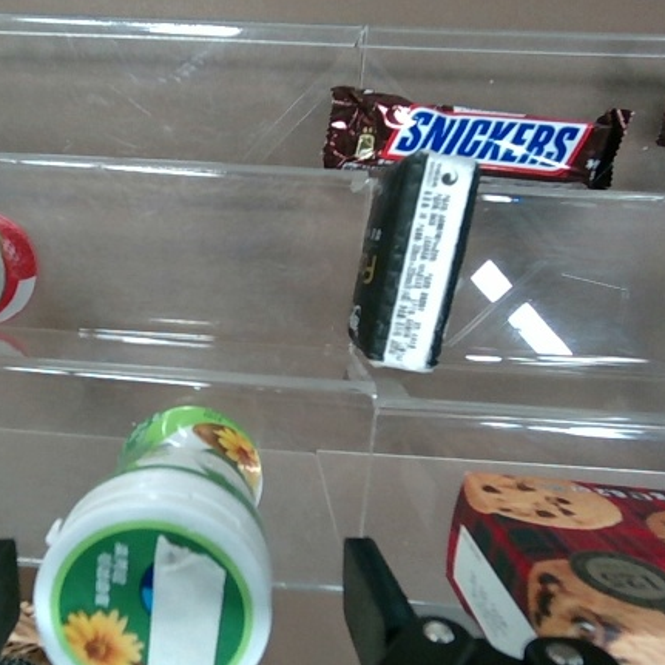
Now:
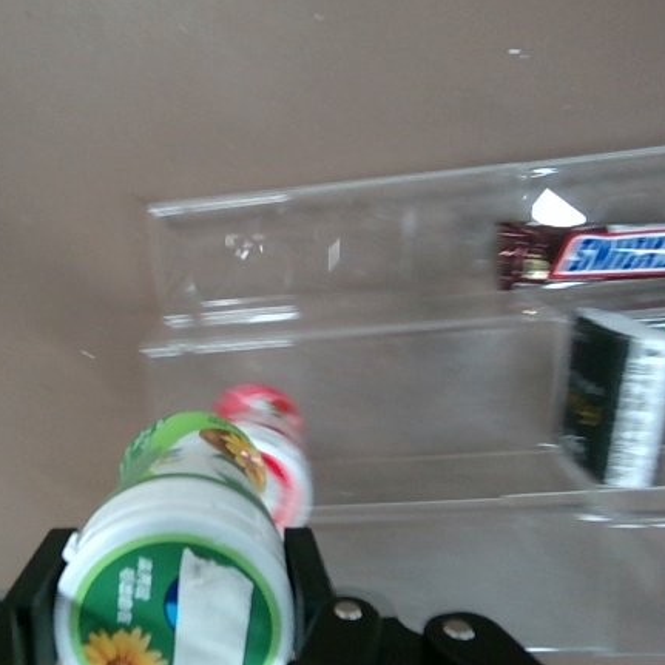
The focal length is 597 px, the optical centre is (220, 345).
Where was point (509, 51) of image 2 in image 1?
out of view
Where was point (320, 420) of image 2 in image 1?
[103, 311]
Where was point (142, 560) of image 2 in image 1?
moved
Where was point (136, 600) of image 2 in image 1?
moved
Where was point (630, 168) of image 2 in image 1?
[487, 64]
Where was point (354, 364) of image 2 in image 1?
[151, 247]
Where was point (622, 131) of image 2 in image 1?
[484, 19]
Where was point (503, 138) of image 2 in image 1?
out of view
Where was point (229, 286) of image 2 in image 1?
[14, 122]
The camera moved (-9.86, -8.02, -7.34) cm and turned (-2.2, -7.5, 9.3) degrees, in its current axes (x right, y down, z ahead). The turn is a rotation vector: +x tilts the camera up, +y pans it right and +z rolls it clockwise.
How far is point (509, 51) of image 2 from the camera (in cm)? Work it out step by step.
In image 1: out of view, so can't triangulate
Depth ~ 36.4 cm
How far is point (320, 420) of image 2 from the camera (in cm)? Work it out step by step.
In image 1: (103, 311)
Lens distortion: small
With the camera's turn undone = (103, 311) rotated by (2.2, 7.5, -9.3) degrees = (176, 302)
Shift in x = 176 - 320 = -144 px
Pixels from centre = 176 - 220 = -44 px
Depth = (focal length * move right - pixels from centre * move ahead) / shift = (597 * (-9.86) - (-44) * (-7.34)) / (-144) = (-5886.42 - 322.96) / (-144) = -6209.38 / (-144) = 43.1 cm
